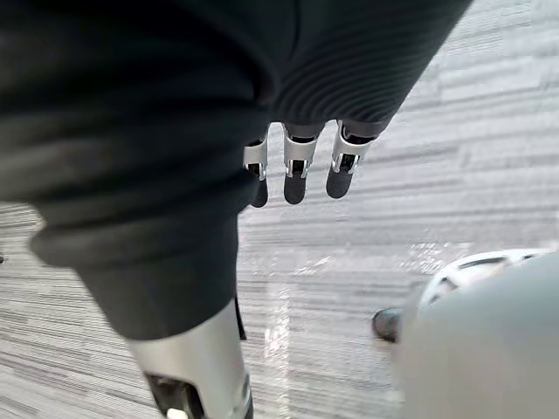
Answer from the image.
From this vantage point, how far off is point (272, 300)? I need it in centimeters. Leave out the unit. -> 57.0
Can you estimate how far point (362, 263) is from point (200, 266)? I need it in centimeters. Leave out the unit. -> 49.8
Please report the distance between the lens and point (362, 263). I need it in centimeters. Leave out the unit. -> 51.3
distance camera point (200, 266)
I need it in centimeters. Leave out the unit. -> 5.9
So how far away from us is point (274, 356) in this picture? I need it in centimeters. Leave out the unit. -> 54.8
What's the camera's distance to point (278, 100)? I need it in centimeters. Leave out the unit. -> 7.7
If I'm looking through this camera, how far away is point (381, 155)? I need it in centimeters. Leave out the unit. -> 53.5
What depth would a depth sensor at the camera report for point (524, 93)? I need it in centimeters. Leave out the unit. -> 46.1
